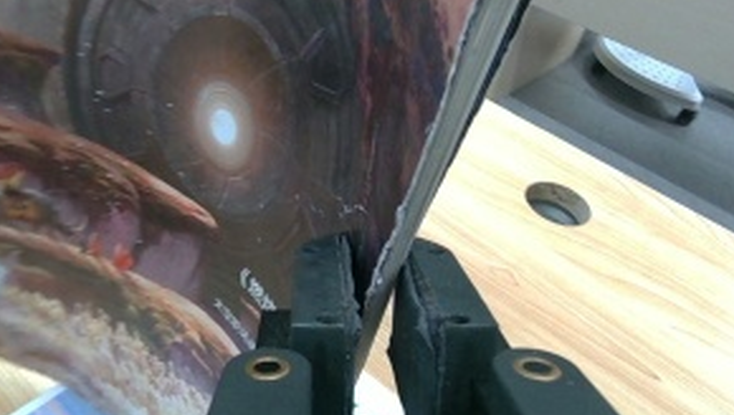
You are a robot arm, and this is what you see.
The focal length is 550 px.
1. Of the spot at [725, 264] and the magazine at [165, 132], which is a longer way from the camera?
spot at [725, 264]
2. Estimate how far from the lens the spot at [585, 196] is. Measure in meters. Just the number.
0.441
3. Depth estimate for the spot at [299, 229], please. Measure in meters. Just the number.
0.117
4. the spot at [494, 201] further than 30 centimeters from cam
Yes.
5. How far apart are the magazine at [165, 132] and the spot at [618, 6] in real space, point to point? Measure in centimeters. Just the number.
148.6
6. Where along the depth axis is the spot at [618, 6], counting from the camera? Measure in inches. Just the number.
54.9
